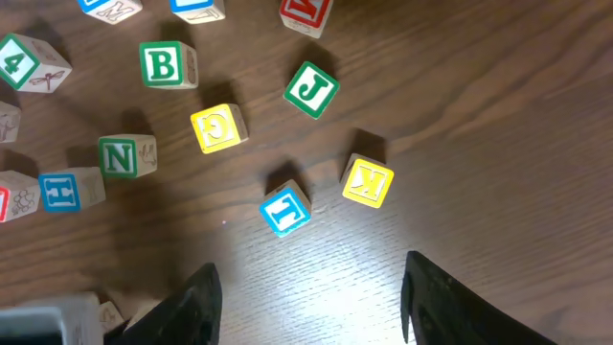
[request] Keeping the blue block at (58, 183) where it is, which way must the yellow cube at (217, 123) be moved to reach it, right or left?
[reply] left
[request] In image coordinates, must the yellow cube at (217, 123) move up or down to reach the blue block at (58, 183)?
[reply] down
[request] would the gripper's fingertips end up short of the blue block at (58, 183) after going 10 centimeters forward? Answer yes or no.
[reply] yes
